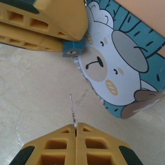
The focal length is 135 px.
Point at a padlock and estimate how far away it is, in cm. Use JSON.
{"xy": [70, 48], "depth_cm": 9.4}
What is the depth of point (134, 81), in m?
0.079
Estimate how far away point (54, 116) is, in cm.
17.1
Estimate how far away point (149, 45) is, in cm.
6.6
